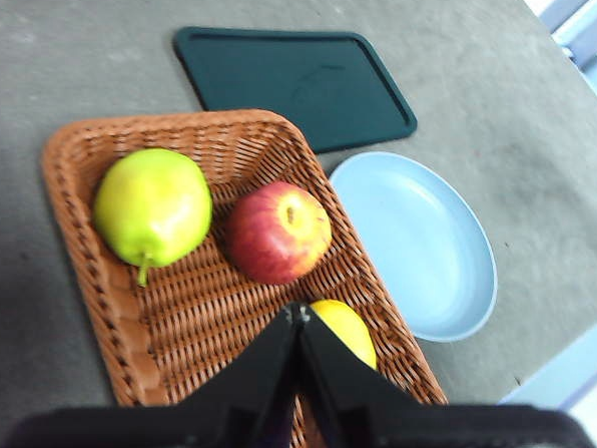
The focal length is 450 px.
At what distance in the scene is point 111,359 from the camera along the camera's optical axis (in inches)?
9.37

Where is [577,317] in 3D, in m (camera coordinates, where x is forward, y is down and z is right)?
(0.535, 0.109, 0.326)

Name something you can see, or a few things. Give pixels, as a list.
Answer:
- lemon (346, 332)

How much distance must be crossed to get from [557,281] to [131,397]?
0.508m

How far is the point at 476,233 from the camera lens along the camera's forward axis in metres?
0.500

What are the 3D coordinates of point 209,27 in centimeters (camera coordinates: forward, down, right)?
(48.1, -20.7, -9.3)

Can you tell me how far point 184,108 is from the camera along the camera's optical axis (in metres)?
0.422

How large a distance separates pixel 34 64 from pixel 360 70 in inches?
14.12

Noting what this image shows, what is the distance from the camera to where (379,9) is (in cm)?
67.1

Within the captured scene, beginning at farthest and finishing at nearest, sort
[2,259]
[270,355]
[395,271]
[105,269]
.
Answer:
[395,271] > [2,259] > [105,269] > [270,355]

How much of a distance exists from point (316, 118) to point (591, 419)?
0.420m

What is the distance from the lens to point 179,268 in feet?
1.096

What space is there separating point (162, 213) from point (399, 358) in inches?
7.67

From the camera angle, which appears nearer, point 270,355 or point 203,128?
point 270,355

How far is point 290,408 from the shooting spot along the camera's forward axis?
0.111m

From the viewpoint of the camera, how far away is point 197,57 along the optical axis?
0.457 meters

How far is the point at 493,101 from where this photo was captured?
2.272 ft

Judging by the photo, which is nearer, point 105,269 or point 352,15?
point 105,269
